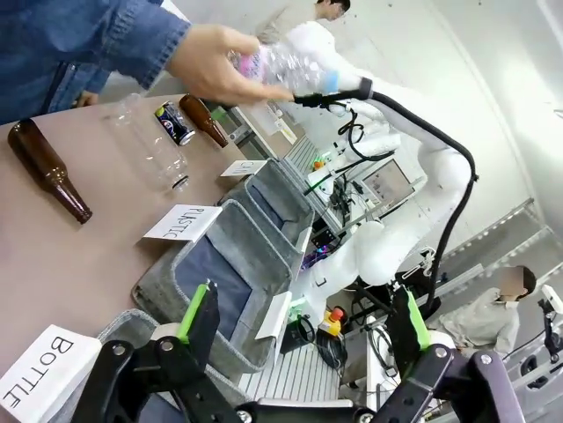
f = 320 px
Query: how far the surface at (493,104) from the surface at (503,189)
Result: 3.0 feet
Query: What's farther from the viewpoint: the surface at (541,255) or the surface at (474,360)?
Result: The surface at (541,255)
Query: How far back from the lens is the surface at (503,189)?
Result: 9.3 feet
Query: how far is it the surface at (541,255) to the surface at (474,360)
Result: 10.2 feet
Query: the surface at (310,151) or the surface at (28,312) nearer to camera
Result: The surface at (28,312)
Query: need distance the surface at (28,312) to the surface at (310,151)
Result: 7.0 feet
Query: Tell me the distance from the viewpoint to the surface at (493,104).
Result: 8.4 feet
